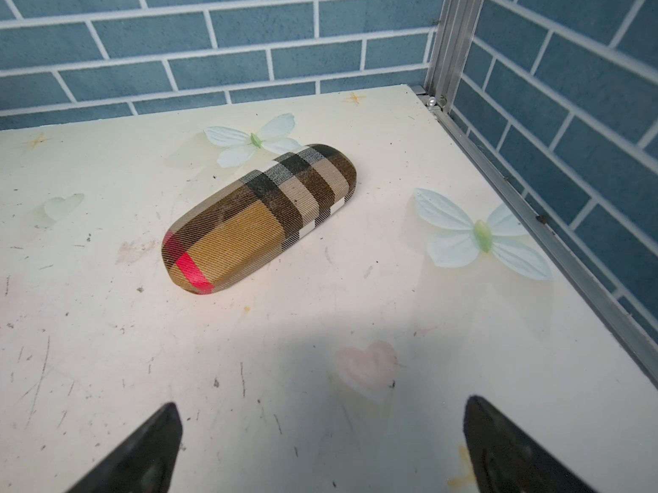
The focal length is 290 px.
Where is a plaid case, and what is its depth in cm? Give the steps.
Position in the image: (257, 217)
Edge pixels: (169, 274), (349, 160)
Apparent span = sqrt((349 - 169)^2 + (274 - 160)^2) = 213 px
Physical span: about 15.8 cm
Depth = focal length * physical span / apparent span = 290 * 15.8 / 213 = 21.5 cm
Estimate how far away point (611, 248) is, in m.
0.242
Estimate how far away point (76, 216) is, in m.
0.254
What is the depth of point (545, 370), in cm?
16.7
